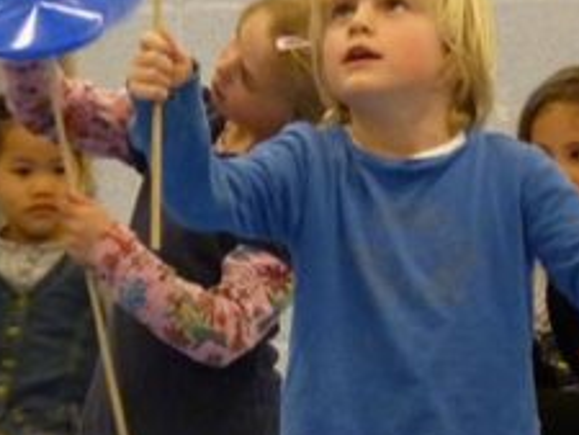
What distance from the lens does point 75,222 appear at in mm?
6397

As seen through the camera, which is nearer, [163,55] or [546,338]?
[163,55]

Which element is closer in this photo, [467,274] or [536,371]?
[467,274]

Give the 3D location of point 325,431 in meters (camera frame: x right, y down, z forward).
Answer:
(0.04, 0.22, 6.39)

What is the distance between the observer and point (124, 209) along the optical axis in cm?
1211

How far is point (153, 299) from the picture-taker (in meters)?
6.80

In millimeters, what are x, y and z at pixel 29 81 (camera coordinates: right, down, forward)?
(-293, -154, 6912)

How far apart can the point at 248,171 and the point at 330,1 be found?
0.20 m

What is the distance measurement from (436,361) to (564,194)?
0.83 feet

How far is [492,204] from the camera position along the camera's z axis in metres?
6.43

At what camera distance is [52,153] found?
820cm

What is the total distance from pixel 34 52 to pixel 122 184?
5.81 m

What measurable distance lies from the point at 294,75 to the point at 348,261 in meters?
1.23

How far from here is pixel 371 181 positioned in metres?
6.42

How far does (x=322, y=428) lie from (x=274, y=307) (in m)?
1.04

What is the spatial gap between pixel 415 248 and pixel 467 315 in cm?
9

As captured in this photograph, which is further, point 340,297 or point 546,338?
point 546,338

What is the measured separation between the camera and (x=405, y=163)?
6.43 m

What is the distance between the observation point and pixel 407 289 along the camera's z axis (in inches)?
251

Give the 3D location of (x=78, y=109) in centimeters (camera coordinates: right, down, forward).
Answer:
(-25, -13, 720)

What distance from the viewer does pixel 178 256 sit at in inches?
298
